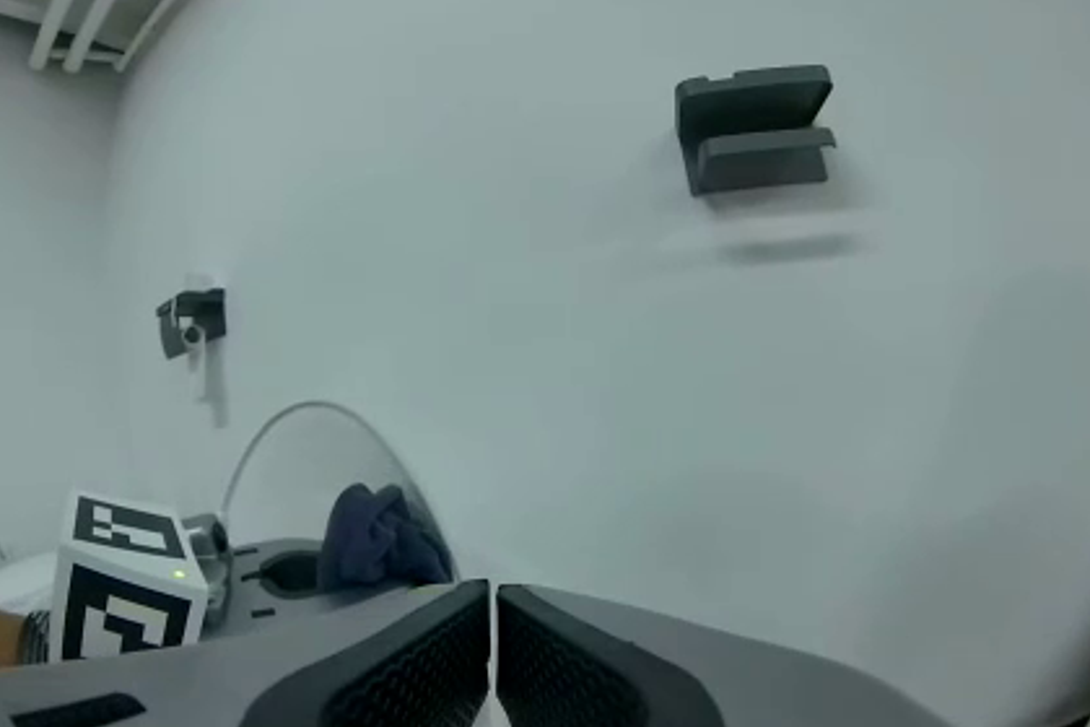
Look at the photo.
I need the width of the cloth at (372, 541). Roughly is fine.
0.06 m.

Estimate the camera's range to the cloth at (372, 541). Roughly is fine.
0.21 m.

